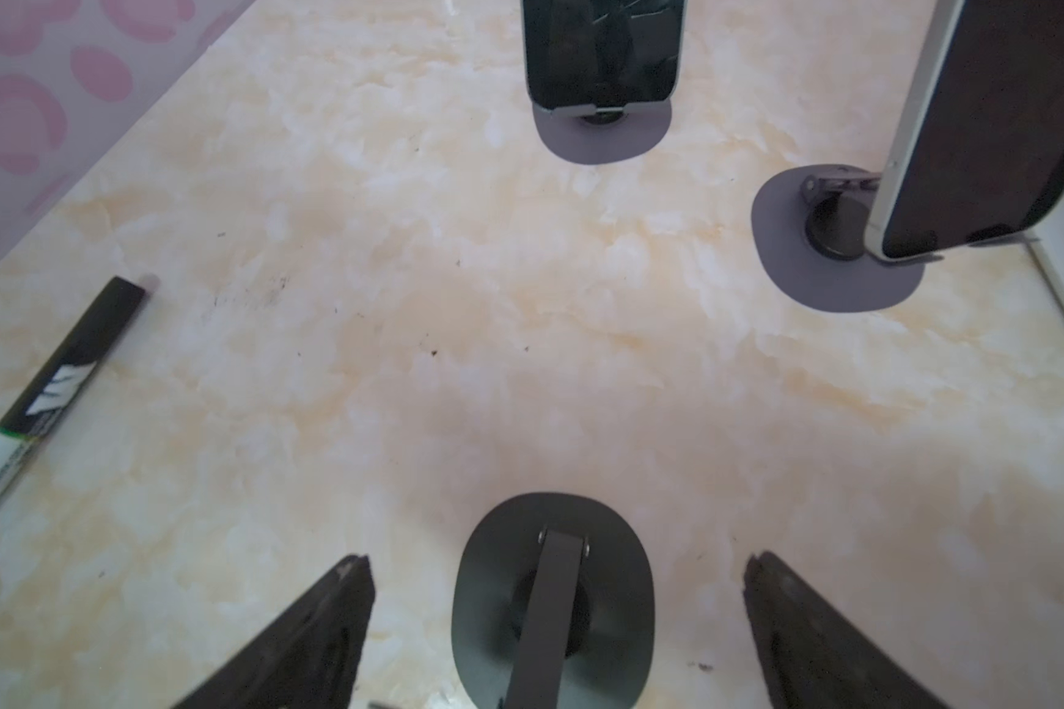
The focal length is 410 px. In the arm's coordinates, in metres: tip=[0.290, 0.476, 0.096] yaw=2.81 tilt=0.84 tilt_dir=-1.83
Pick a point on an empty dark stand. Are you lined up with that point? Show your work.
Empty dark stand: pixel (553, 600)
Going straight down, the gripper lands at: (569, 553)
Gap right in the picture ≈ -0.006 m
Gap up in the picture ≈ -0.014 m
Picture right, in the arm's axes = (cos(yaw), sin(yaw)) = (cos(2.81), sin(2.81)) = (-0.946, 0.326)
Picture up, in the arm's axes = (-sin(yaw), cos(yaw)) = (-0.326, -0.946)
Move = gap right × picture right + gap up × picture up = -0.006 × (-0.946, 0.326) + (-0.014) × (-0.326, -0.946) = (0.010, 0.011) m
Target = tip + move = (0.290, 0.476) + (0.010, 0.011) = (0.300, 0.487) m
Length of the move = √(0.010² + 0.011²) = 0.015 m
Lined up (within 0.02 m)? 0.015 < 0.02, so yes
